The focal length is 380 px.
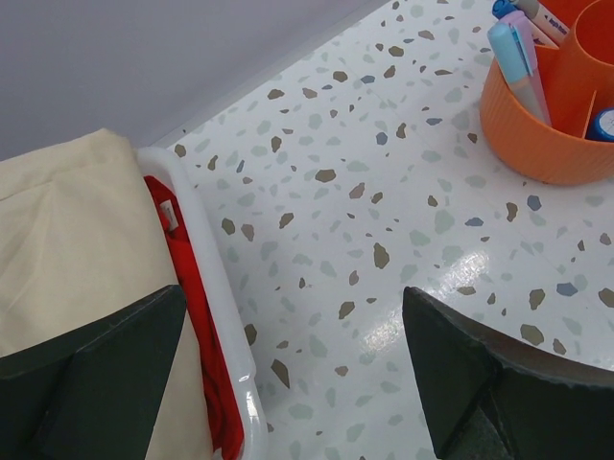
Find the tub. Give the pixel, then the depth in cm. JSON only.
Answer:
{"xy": [537, 144], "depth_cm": 28.8}

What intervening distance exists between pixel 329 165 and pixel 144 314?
11.90 inches

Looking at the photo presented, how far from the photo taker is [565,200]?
337mm

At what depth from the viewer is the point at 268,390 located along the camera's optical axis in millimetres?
322

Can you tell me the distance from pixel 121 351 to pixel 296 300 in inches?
9.94

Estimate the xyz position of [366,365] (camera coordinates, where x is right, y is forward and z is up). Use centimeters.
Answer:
(4.5, 31.6, -11.2)

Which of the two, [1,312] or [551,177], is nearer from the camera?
[1,312]

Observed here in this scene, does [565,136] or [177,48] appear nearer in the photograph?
[565,136]

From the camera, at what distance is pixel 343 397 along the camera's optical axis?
1.019ft

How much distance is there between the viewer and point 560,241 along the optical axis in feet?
1.067

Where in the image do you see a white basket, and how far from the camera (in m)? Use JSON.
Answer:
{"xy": [223, 321], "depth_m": 0.242}

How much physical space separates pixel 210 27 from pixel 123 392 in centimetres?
40.2

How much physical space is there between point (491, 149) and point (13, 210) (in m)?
0.399

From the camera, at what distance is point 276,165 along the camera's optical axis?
401mm

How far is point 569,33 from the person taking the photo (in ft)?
0.873

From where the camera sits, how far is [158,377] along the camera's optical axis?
0.123 metres

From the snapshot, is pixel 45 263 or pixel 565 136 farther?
pixel 565 136

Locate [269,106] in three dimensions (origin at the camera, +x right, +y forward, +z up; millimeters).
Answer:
(-51, 431, 146)

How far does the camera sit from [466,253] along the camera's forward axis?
1.100 feet
